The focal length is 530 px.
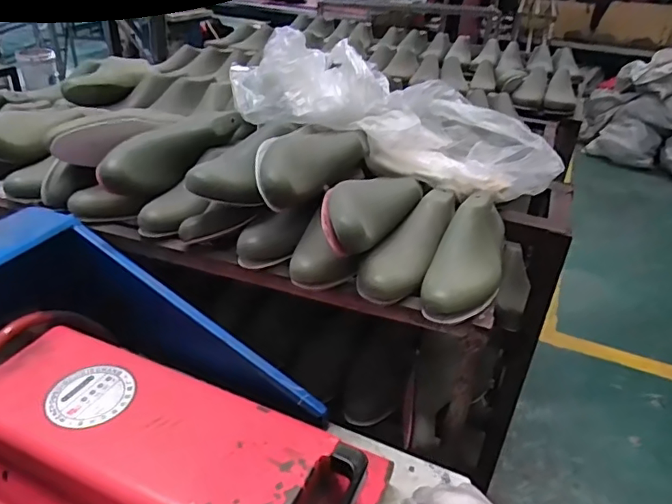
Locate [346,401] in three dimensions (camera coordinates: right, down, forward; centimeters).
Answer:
(1.7, 23.9, 84.7)

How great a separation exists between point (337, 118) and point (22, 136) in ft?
1.719

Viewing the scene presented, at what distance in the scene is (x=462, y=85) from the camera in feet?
5.373

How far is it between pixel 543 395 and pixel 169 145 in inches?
68.66

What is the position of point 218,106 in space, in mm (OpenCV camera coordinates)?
(-254, -314, 1142)

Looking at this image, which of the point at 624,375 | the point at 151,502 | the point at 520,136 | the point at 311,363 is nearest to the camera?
the point at 151,502

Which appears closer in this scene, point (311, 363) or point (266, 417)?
point (266, 417)

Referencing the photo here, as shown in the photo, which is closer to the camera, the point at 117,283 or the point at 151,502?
the point at 151,502

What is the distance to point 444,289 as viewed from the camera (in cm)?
65.7

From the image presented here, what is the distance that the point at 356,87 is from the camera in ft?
2.695

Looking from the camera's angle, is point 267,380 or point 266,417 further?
point 267,380

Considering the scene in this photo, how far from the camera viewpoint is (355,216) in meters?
0.655

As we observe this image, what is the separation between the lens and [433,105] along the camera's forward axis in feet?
2.867

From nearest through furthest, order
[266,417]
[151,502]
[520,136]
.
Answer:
1. [151,502]
2. [266,417]
3. [520,136]

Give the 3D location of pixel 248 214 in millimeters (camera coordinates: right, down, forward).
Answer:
(-129, -56, 786)

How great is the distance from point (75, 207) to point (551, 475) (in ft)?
5.505

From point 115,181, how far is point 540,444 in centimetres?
170.0

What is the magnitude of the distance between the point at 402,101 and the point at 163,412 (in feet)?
2.010

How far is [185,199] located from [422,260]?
36.3 cm

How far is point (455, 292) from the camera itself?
65.4 cm

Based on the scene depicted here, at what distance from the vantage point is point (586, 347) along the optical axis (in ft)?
7.543

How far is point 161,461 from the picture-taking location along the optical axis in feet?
1.809

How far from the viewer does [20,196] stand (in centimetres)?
87.9
